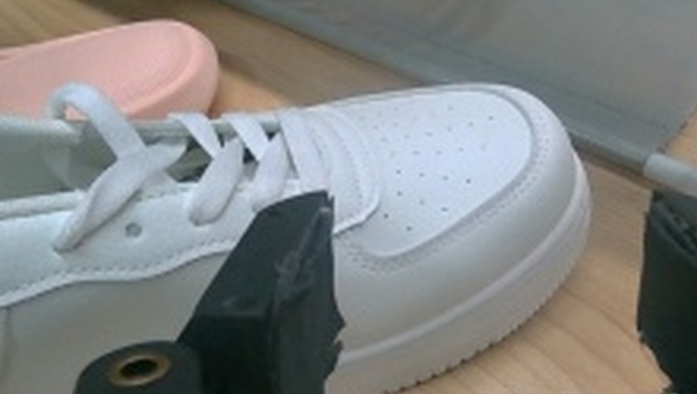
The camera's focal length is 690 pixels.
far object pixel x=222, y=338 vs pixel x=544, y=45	Pixel x=544, y=45.
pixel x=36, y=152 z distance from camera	8 in.
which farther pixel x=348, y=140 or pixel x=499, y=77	Pixel x=499, y=77.
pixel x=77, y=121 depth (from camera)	8 in.
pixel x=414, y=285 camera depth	8 in.
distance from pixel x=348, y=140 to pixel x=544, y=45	7 in.
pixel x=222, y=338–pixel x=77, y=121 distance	5 in.
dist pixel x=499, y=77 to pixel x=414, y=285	6 in.
